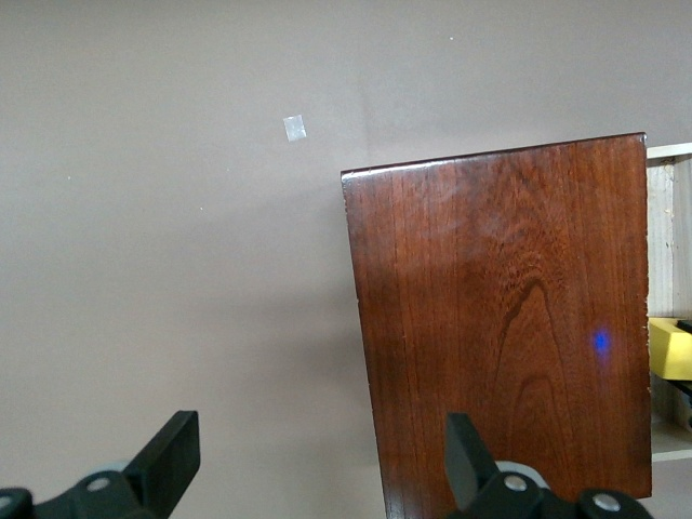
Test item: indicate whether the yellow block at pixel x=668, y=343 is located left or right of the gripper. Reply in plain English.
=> With the gripper as reference, the yellow block at pixel x=668, y=343 sits to the right.
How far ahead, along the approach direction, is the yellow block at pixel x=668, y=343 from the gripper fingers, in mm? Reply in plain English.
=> The approach-axis offset between the TCP and the yellow block at pixel x=668, y=343 is 231 millimetres.
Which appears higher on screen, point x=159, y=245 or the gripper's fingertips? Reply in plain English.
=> Point x=159, y=245 is higher in the camera image.
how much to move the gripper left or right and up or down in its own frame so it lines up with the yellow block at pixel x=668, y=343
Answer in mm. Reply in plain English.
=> The alignment correction needed for the yellow block at pixel x=668, y=343 in the gripper's own frame is 315 millimetres to the right and 34 millimetres down.
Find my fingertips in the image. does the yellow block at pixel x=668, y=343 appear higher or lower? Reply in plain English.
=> The yellow block at pixel x=668, y=343 is higher in the image.
